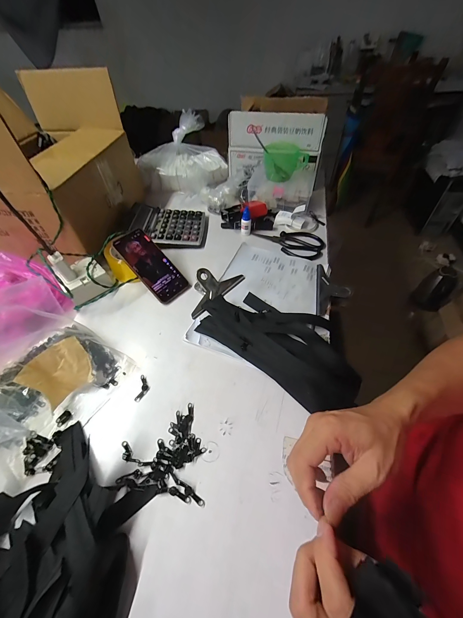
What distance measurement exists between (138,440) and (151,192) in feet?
2.483

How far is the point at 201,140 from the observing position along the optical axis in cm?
223.5

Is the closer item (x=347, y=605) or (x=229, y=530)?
(x=347, y=605)

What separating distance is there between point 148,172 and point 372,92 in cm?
194.6

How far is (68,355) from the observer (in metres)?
0.391

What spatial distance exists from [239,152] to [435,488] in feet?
2.887

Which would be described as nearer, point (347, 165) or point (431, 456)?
point (431, 456)

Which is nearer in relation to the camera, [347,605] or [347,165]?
[347,605]

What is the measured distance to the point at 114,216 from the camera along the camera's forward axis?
0.650 metres

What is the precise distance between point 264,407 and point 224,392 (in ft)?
0.221

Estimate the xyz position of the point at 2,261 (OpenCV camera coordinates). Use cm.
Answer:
(-46.7, -9.6, 52.2)

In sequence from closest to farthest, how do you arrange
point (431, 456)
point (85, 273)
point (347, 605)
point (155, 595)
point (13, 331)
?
point (347, 605)
point (155, 595)
point (431, 456)
point (13, 331)
point (85, 273)

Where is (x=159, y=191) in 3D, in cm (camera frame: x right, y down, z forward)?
(-23.6, -38.6, 84.3)

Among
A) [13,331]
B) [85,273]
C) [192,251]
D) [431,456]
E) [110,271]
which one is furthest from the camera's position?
[192,251]

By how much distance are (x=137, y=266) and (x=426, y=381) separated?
1.652 ft

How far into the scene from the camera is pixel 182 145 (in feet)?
2.722

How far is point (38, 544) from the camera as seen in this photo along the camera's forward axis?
0.934 ft

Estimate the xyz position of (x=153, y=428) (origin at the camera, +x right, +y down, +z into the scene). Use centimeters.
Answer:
(-11.4, 17.4, 37.3)

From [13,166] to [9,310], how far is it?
23.9 cm

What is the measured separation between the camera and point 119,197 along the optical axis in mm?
673

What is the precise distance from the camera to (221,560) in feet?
0.923

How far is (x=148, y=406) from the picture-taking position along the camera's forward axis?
395 mm

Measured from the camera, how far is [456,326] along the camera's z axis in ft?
3.589
